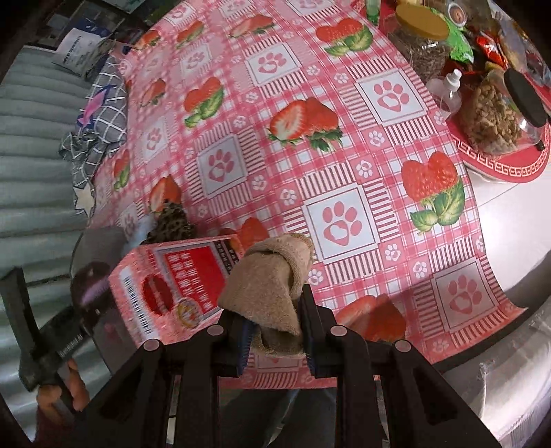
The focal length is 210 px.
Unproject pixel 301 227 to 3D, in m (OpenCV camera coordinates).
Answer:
(0.027, -0.008, 0.243)

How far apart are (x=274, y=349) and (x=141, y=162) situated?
1.317ft

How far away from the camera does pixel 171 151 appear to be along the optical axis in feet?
0.990

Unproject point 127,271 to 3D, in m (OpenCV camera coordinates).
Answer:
(-0.118, 0.028, 0.135)

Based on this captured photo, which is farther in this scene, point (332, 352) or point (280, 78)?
point (280, 78)

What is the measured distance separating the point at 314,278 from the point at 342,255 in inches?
1.68

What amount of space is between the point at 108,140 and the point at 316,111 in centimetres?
44.0

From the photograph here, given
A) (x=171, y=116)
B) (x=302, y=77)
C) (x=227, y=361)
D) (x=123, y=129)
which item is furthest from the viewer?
(x=123, y=129)

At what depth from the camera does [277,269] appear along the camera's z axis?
0.336 ft

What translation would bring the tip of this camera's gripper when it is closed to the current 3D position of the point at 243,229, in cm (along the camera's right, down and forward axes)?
(-4.4, -4.4, 13.7)

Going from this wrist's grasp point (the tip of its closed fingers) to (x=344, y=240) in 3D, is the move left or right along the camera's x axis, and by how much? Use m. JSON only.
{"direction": "right", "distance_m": 0.073}

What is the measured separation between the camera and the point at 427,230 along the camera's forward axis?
194 mm

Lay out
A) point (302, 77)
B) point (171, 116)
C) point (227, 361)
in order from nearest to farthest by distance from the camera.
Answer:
point (227, 361) → point (302, 77) → point (171, 116)

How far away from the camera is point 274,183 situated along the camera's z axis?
248 millimetres

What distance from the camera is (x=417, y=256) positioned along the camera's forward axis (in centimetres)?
20.0

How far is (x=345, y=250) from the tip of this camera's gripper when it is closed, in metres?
0.125

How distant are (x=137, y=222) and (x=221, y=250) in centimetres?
24.0

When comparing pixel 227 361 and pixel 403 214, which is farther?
pixel 403 214

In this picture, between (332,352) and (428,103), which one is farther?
(428,103)

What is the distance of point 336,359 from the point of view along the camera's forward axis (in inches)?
2.53

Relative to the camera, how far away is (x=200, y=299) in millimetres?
162

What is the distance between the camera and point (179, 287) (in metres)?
0.148

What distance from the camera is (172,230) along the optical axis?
0.240m

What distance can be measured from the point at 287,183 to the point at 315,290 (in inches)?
5.14

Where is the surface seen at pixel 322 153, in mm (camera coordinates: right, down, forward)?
(51, -94, 227)

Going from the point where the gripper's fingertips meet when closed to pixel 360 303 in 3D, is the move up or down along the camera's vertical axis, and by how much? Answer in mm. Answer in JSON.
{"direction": "down", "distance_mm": 42}

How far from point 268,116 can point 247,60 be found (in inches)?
4.94
